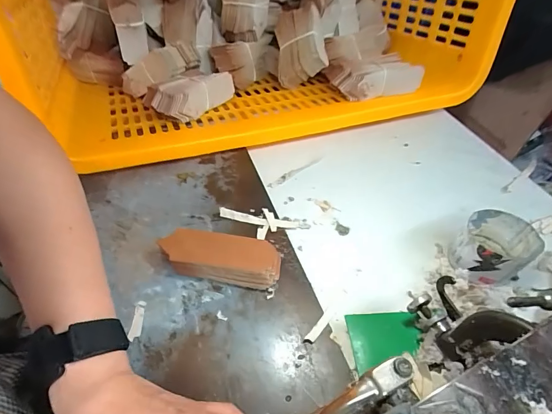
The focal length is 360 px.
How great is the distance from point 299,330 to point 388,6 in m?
0.632

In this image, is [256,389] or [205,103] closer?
[256,389]

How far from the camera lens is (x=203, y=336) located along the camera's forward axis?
1.057 ft

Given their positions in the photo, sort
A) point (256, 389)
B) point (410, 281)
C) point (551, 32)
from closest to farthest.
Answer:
point (256, 389), point (410, 281), point (551, 32)

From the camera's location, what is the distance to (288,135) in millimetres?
480

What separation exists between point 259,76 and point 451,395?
563mm

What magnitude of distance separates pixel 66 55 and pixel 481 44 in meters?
0.597

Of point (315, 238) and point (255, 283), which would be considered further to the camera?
point (315, 238)

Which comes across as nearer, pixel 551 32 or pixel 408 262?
pixel 408 262

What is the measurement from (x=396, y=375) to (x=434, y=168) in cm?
38.5

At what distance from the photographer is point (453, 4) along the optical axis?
0.577 m

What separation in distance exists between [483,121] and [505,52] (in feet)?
0.805

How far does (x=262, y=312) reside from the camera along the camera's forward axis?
343 millimetres

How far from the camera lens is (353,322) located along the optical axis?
34.7cm

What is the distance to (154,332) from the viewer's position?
1.046 ft

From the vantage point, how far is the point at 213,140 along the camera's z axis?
44.4 centimetres

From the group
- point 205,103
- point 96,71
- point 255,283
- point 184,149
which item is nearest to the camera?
point 255,283

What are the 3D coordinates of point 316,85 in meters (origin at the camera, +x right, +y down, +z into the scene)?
(0.065, -0.194, 0.590)

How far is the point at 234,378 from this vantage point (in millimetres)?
302

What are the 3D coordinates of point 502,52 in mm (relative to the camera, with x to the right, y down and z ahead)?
(841, -572, 1410)

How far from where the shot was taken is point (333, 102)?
1.770ft

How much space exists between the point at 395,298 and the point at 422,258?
0.067 m

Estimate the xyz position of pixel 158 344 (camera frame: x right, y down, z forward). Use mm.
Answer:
(-108, 126, 312)
